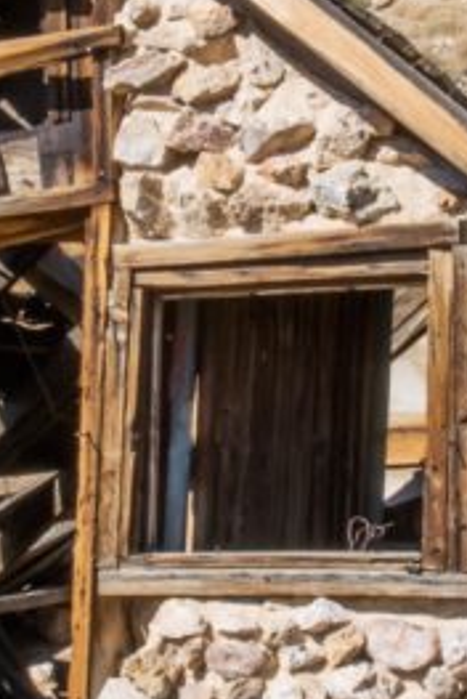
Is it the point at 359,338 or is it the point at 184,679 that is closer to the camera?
the point at 184,679

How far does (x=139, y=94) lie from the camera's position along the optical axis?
22.1 ft

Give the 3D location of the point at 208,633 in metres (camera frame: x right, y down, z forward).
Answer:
(-0.08, 0.96, 6.48)

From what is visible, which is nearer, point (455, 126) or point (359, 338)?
point (455, 126)

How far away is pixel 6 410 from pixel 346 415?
195cm

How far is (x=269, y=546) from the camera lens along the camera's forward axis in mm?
8340

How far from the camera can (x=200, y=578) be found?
6.48m

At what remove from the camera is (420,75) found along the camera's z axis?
6197mm

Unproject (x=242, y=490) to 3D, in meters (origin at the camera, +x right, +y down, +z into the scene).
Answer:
(0.04, 0.59, 8.07)

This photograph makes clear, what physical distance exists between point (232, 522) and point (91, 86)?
6.77 feet

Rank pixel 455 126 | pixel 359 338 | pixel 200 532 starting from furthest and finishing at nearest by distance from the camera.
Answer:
pixel 359 338 → pixel 200 532 → pixel 455 126

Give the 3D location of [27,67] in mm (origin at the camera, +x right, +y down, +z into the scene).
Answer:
(-733, -1003, 6884)

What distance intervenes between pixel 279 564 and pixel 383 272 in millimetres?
1031

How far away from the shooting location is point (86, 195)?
678cm

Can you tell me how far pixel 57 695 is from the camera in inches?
419

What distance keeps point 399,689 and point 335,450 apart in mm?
2677

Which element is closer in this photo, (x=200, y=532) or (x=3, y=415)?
(x=200, y=532)

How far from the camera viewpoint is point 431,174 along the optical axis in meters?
6.35

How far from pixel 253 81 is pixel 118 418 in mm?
1245

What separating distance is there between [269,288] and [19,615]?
5090 mm

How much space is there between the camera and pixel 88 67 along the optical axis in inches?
269

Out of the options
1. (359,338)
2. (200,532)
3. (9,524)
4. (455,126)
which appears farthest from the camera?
(9,524)

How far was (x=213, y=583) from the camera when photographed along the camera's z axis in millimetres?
6458
